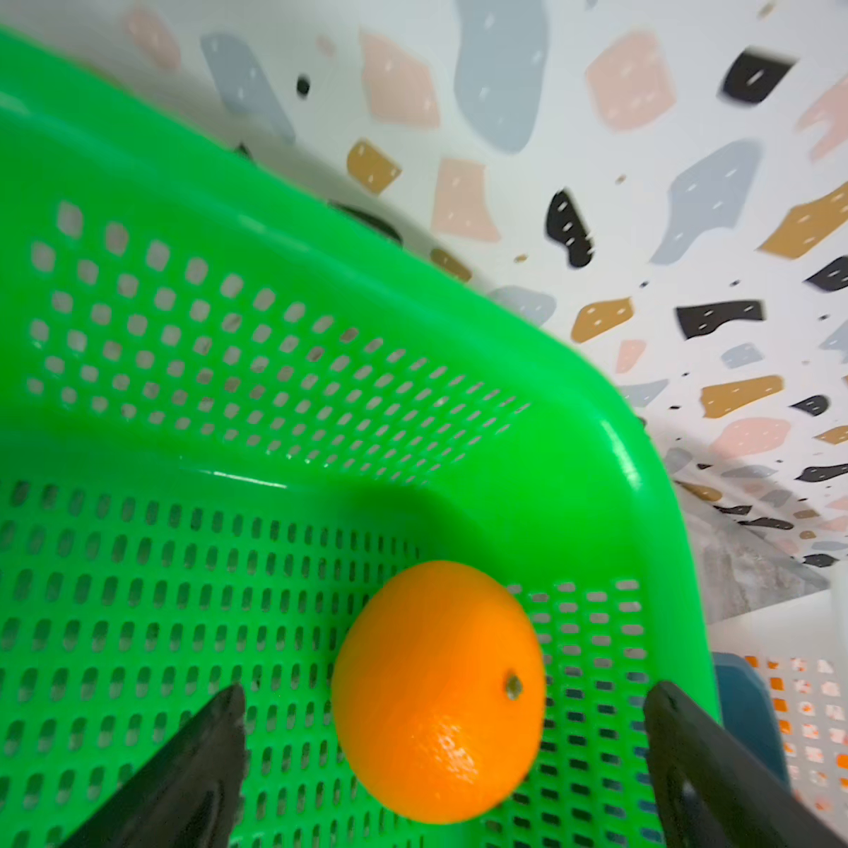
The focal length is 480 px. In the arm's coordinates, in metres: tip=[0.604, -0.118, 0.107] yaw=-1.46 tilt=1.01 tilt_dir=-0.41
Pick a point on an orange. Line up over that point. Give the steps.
Orange: pixel (439, 673)
Spot straight below the gripper: (283, 679)
Error right in the image ≈ 0.024 m
Error up in the image ≈ 0.003 m
Image right, in the arm's axes = (cos(yaw), sin(yaw)) = (cos(-1.46), sin(-1.46)) = (0.111, -0.994)
Image up, in the arm's axes = (-sin(yaw), cos(yaw)) = (0.994, 0.111)
Move = error right * image right + error up * image up = 0.024 * (0.111, -0.994) + 0.003 * (0.994, 0.111) = (0.006, -0.024) m
New position = tip + move = (0.604, -0.118) + (0.006, -0.024) = (0.610, -0.142) m
Length of the move = sqrt(0.006^2 + (-0.024)^2) = 0.025 m
Lined up already (within 0.02 m)? 0.025 >= 0.02, so no
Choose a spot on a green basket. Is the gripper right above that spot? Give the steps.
Green basket: pixel (142, 410)
Spot straight below the gripper: (283, 679)
Error right in the image ≈ -0.057 m
Error up in the image ≈ 0.068 m
Image right, in the arm's axes = (cos(yaw), sin(yaw)) = (cos(-1.46), sin(-1.46)) = (0.111, -0.994)
Image up, in the arm's axes = (-sin(yaw), cos(yaw)) = (0.994, 0.111)
Move = error right * image right + error up * image up = -0.057 * (0.111, -0.994) + 0.068 * (0.994, 0.111) = (0.061, 0.064) m
New position = tip + move = (0.604, -0.118) + (0.061, 0.064) = (0.665, -0.054) m
Length of the move = sqrt(0.061^2 + 0.064^2) = 0.088 m
Lined up (within 0.02 m)? 0.088 >= 0.02, so no
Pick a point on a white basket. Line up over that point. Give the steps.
White basket: pixel (844, 651)
Spot straight below the gripper: (283, 679)
Error right in the image ≈ 0.246 m
Error up in the image ≈ 0.004 m
Image right, in the arm's axes = (cos(yaw), sin(yaw)) = (cos(-1.46), sin(-1.46)) = (0.111, -0.994)
Image up, in the arm's axes = (-sin(yaw), cos(yaw)) = (0.994, 0.111)
Move = error right * image right + error up * image up = 0.246 * (0.111, -0.994) + 0.004 * (0.994, 0.111) = (0.031, -0.244) m
New position = tip + move = (0.604, -0.118) + (0.031, -0.244) = (0.635, -0.362) m
Length of the move = sqrt(0.031^2 + (-0.244)^2) = 0.246 m
Lined up already (within 0.02 m)? 0.246 >= 0.02, so no
